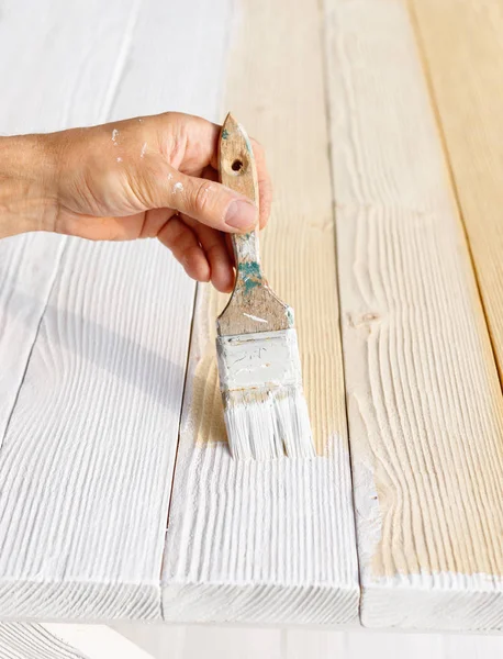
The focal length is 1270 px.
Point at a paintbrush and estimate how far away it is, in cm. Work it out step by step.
Pixel: (256, 338)
Endpoints: (230, 114), (272, 457)
Apparent span = sqrt((272 - 230)^2 + (457 - 114)^2) = 346 px
Physical span ≈ 19.4 cm
Distance = focal length * physical span / apparent span = 1270 * 19.4 / 346 = 71.2 cm
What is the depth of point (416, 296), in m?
0.838
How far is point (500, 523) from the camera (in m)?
0.689
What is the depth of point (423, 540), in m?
0.684
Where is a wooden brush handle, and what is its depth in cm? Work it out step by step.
Pixel: (249, 272)
Endpoints: (230, 114), (254, 332)
Apparent span = sqrt((254 - 230)^2 + (332 - 114)^2) = 219 px
Physical span ≈ 12.4 cm
Distance = focal length * physical span / apparent span = 1270 * 12.4 / 219 = 71.9 cm
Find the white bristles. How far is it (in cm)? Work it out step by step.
Pixel: (264, 395)
Endpoints: (252, 334), (277, 457)
Apparent span = sqrt((277 - 252)^2 + (457 - 334)^2) = 126 px
Physical span ≈ 7.1 cm
Distance = focal length * physical span / apparent span = 1270 * 7.1 / 126 = 71.6 cm
